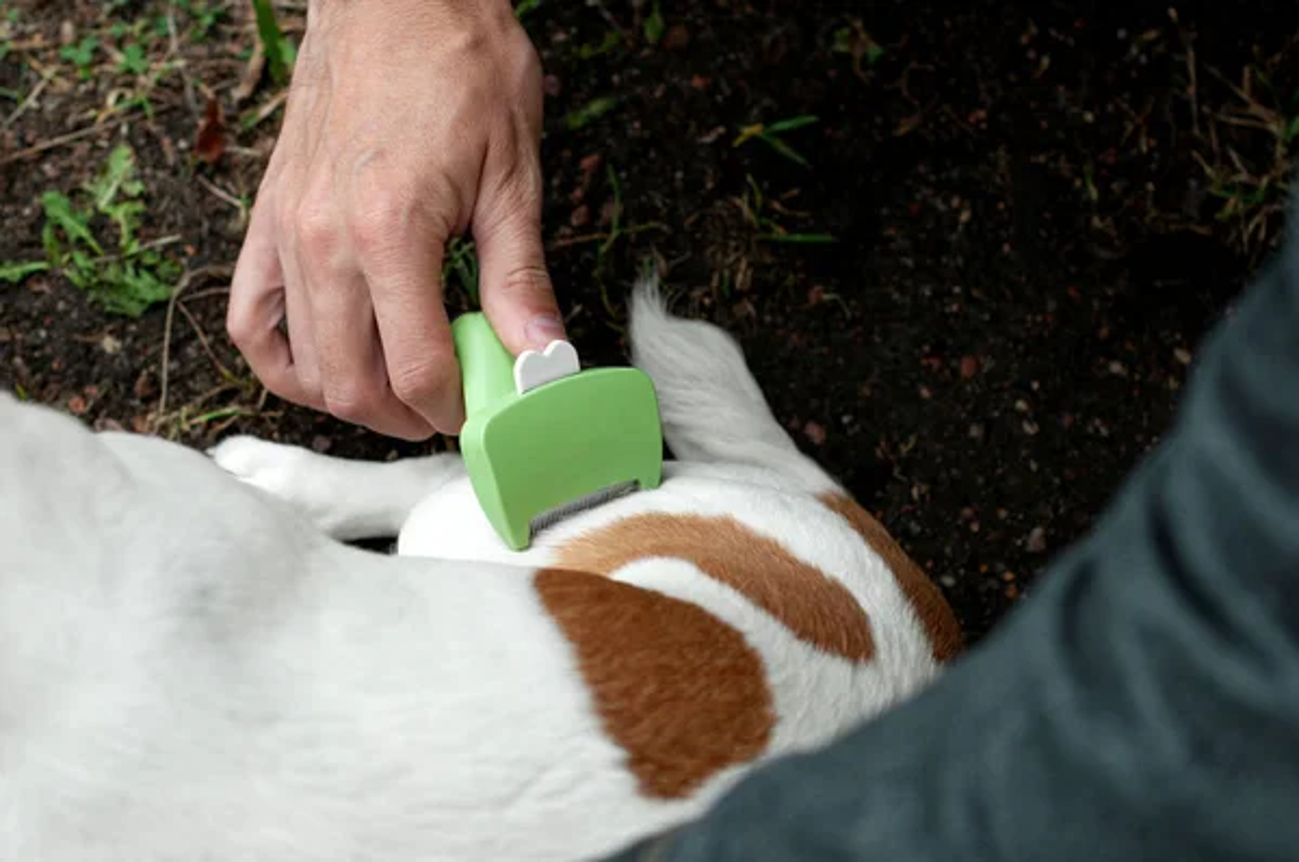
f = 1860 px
In this image, which is closer: the small green plant at pixel (87, 250) or the green grooming brush?
=> the green grooming brush
In this image, which is closer: the spot at pixel (910, 105) or the spot at pixel (899, 672)?
=> the spot at pixel (899, 672)
What's the straight distance from the green grooming brush at pixel (550, 432) over to the spot at pixel (217, 152)?
=> ~29.7 cm
how far between the small green plant at pixel (87, 250) and the spot at pixel (990, 37)
=> ~41.1 cm
If I'm looking through this camera, how far away is the spot at pixel (990, 37)?
=> ~84.2 cm
